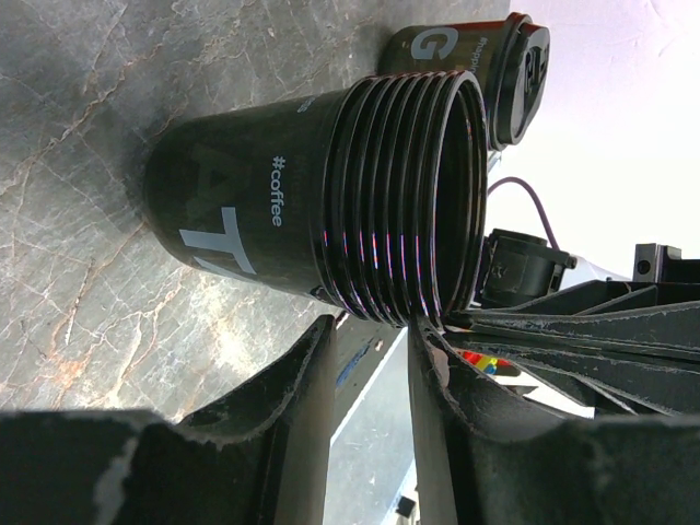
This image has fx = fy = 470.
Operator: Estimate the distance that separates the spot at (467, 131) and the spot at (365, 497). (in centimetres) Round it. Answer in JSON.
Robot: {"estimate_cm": 55}
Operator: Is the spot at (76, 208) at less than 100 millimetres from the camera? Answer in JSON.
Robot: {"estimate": false}
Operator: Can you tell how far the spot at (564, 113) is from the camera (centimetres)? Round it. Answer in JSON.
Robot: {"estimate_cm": 66}
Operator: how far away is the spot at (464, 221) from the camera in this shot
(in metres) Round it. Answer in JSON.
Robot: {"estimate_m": 0.18}
